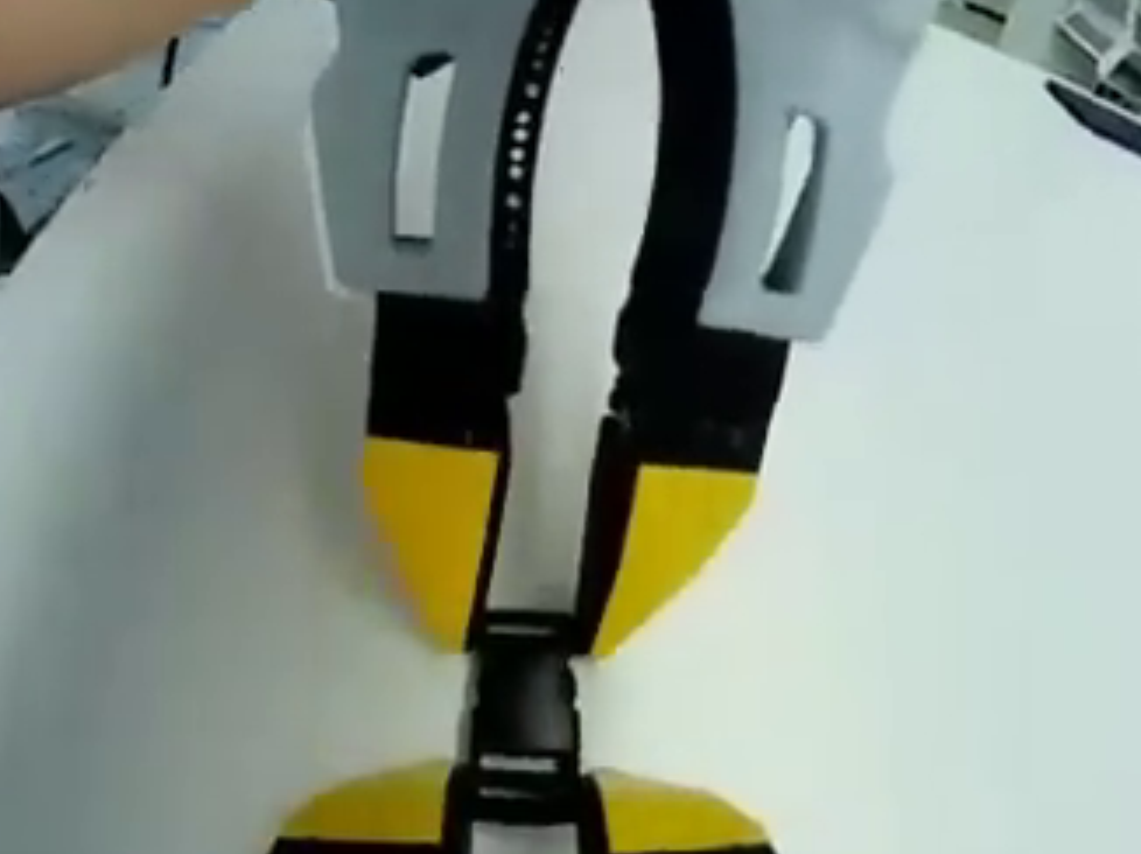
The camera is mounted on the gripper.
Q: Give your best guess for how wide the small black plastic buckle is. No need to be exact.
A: 19 mm
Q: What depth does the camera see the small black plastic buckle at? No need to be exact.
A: 127 mm
